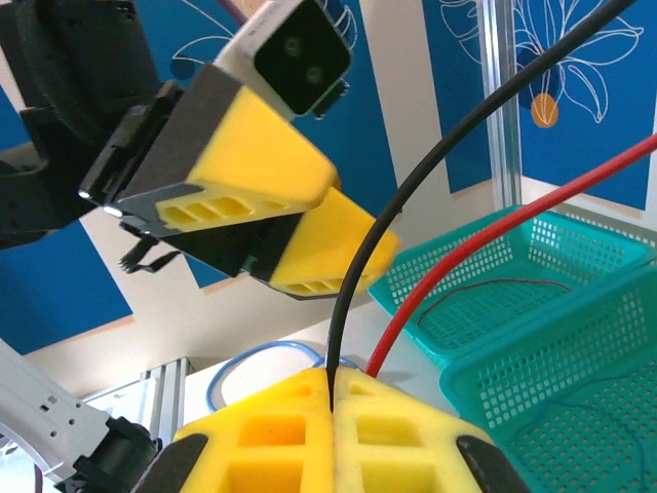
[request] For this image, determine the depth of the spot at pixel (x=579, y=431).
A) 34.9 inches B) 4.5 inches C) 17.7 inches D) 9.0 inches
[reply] C
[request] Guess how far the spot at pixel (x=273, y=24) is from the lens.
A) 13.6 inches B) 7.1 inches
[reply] B
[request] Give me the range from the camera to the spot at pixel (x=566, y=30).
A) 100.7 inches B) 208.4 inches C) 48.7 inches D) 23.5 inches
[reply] D
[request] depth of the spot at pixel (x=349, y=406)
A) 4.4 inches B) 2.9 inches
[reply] B
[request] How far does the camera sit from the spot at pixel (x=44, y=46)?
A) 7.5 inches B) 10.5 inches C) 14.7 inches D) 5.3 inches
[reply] A
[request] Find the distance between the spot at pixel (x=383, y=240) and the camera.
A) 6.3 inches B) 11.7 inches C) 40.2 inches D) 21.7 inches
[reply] A
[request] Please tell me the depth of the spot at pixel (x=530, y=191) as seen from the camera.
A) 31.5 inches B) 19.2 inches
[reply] A
